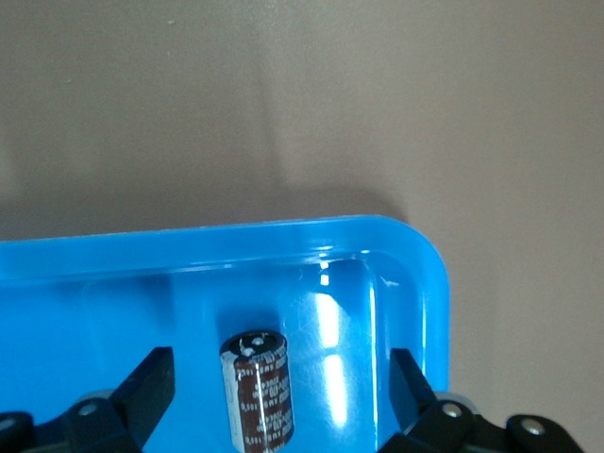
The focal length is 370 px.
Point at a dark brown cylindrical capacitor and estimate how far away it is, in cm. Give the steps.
Position in the image: (257, 395)
Edge pixels: (225, 395), (290, 389)
Apparent size = sqrt((290 - 225)**2 + (395 - 389)**2) = 65 px
True size ~ 2.8 cm
Distance from the camera = focal length * true size / apparent size = 370 * 2.8 / 65 = 15.9 cm
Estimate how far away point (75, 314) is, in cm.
16.8
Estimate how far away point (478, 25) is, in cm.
16.7
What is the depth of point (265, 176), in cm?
16.9
